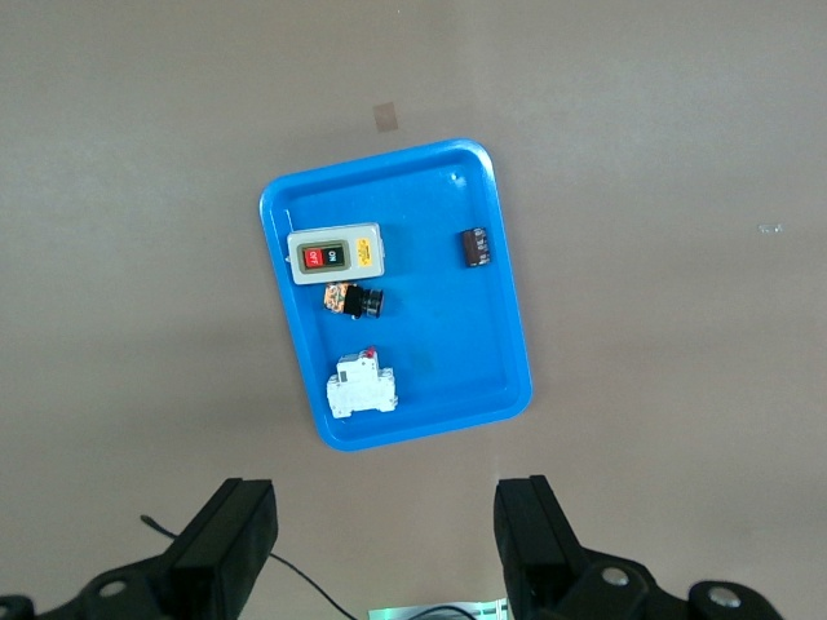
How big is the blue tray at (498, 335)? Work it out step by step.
Real size ≈ 33.2 cm
Edge pixels: (369, 158), (427, 436)
Size in pixels = √((427 − 369)² + (436 − 158)²) = 284 px
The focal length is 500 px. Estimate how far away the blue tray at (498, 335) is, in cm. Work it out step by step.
Depth = focal length × real size ÷ size in pixels = 500 × 33.2 ÷ 284 = 58.5 cm
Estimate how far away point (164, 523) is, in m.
0.656
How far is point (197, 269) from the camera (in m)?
0.595
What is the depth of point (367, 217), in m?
0.586
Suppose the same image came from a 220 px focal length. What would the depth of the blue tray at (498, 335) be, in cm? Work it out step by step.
Depth = focal length × real size ÷ size in pixels = 220 × 33.2 ÷ 284 = 25.7 cm
